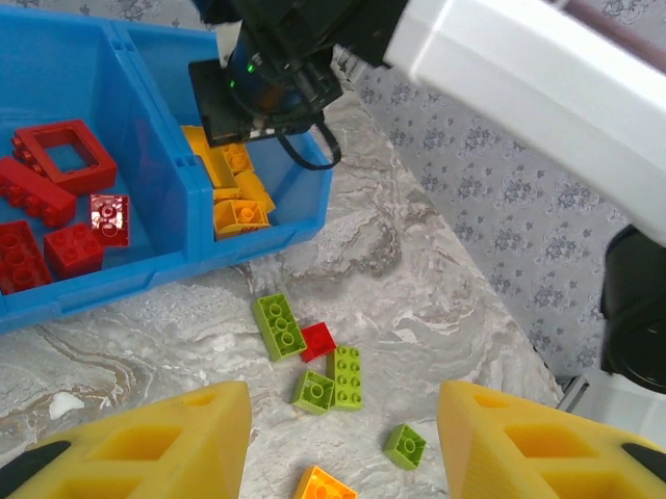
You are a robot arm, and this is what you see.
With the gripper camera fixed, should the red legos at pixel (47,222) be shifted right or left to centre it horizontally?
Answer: Right
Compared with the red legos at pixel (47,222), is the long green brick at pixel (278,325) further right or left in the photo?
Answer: Right
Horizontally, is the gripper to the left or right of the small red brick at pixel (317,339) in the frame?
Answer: Right
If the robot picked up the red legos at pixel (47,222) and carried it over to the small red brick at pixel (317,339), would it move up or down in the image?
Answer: Down
